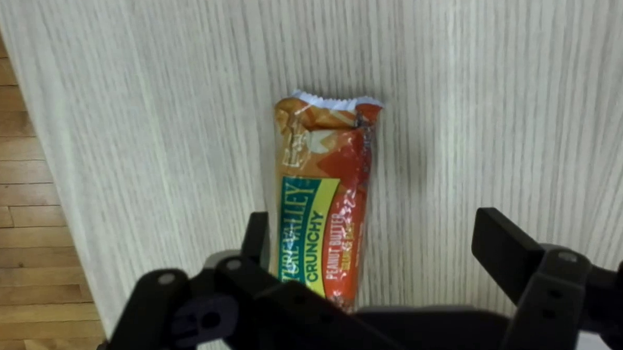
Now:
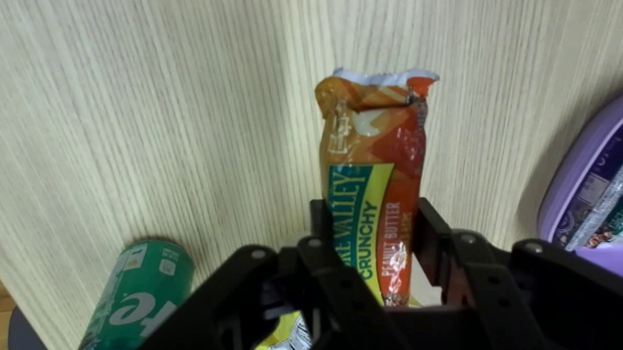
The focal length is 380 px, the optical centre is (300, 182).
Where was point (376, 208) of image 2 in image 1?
moved
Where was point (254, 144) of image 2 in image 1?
[467, 231]
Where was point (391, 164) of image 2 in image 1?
moved
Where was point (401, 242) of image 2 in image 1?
moved
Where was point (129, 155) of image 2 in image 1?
hidden
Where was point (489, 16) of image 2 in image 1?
out of view
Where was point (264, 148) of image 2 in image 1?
hidden
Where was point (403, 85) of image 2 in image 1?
moved
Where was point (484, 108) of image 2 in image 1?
out of view
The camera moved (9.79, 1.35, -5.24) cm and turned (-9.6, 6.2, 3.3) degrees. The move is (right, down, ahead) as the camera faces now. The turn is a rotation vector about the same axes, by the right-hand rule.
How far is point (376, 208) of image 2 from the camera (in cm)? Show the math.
Match in image 1: it moved, so can't triangulate
Depth ~ 14.6 cm
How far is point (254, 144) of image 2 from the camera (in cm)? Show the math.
Match in image 1: (467, 231)
Lens distortion: small
With the camera's turn undone = (467, 231) rotated by (9.6, -6.2, -3.3) degrees = (420, 158)
Parallax in x = 420 - 254 = 166 px
Pixels from centre = 420 - 300 = 120 px
Depth = (focal length * move right - pixels from centre * move ahead) / parallax = (380 * 9.79 - 120 * (-5.24)) / 166 = (3720.2 - (-628.8)) / 166 = 4349 / 166 = 26.2 cm
